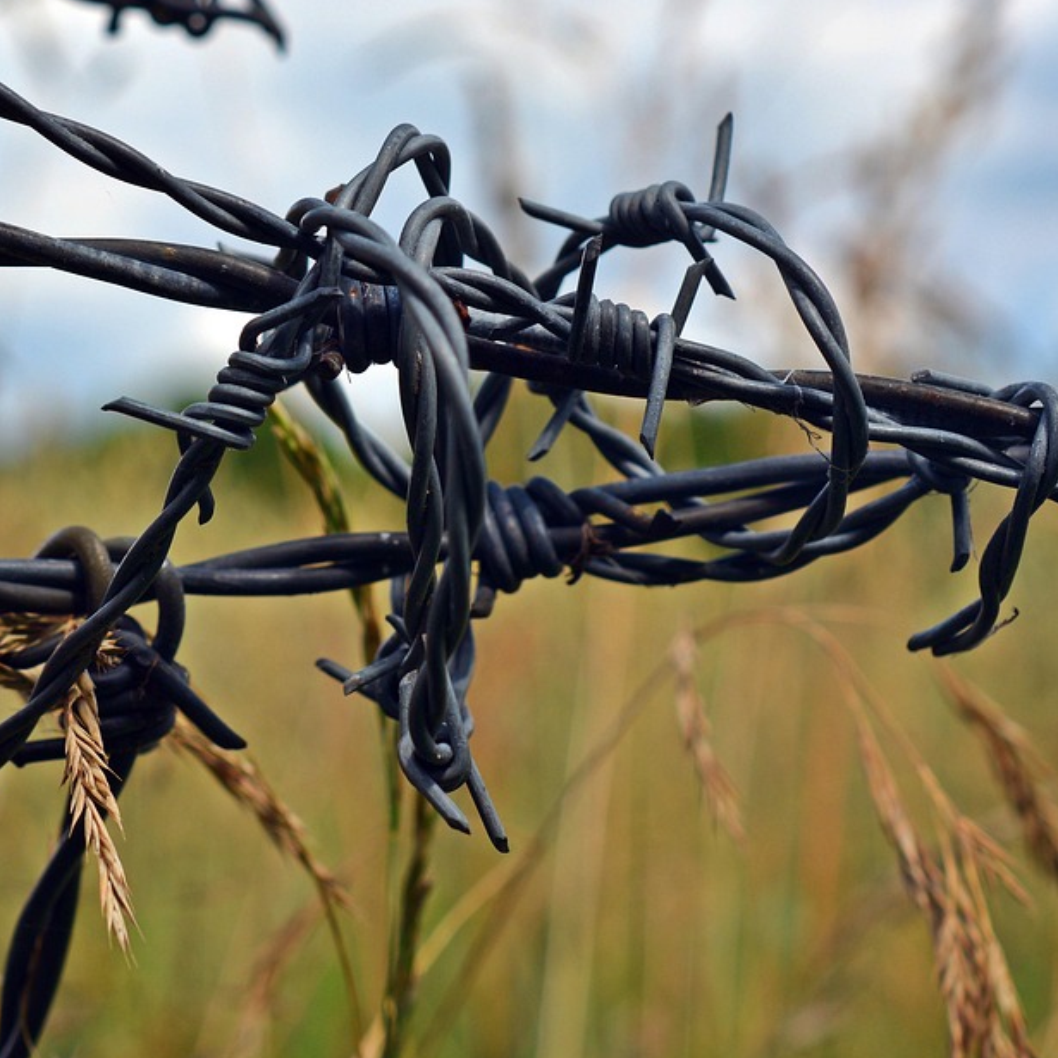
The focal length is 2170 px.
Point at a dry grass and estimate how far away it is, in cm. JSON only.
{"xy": [97, 805], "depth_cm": 24.0}
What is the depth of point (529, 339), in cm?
24.7
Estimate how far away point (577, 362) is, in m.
0.24
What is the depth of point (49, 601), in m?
0.26
